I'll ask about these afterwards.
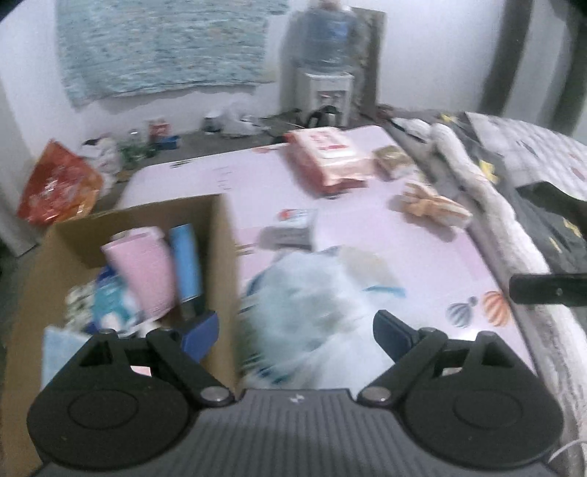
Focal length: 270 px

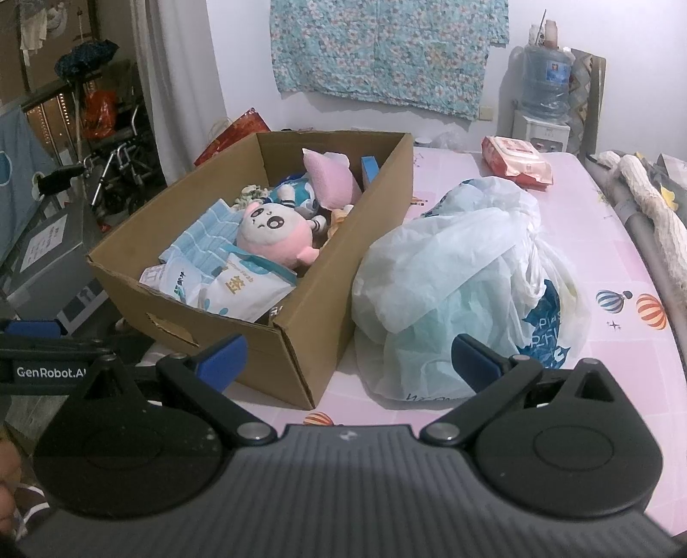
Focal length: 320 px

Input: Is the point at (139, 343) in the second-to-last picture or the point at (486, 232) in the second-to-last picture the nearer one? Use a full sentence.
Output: Of the point at (139, 343) in the second-to-last picture and the point at (486, 232) in the second-to-last picture, the one in front from the camera's view is the point at (139, 343) in the second-to-last picture.
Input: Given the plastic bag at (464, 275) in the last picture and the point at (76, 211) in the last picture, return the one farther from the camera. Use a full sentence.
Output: Ranking the plastic bag at (464, 275) in the last picture and the point at (76, 211) in the last picture by depth, the farther comes out as the point at (76, 211) in the last picture.
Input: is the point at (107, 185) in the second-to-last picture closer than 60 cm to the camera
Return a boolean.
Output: false
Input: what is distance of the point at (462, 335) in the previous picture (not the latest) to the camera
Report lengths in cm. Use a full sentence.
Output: The range from the camera to the point at (462, 335) in the previous picture (not the latest) is 31.7 cm.
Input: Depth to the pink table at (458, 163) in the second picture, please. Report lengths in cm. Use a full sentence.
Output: The camera is separated from the pink table at (458, 163) in the second picture by 63.6 cm.
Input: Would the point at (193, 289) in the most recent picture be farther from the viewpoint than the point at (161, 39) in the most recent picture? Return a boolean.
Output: false
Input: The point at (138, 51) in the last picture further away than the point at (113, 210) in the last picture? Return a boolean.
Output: false
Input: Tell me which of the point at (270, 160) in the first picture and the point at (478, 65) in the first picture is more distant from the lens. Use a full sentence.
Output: Depth comparison of the point at (270, 160) in the first picture and the point at (478, 65) in the first picture: the farther is the point at (478, 65) in the first picture.
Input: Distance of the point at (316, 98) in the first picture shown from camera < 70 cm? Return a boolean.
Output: false
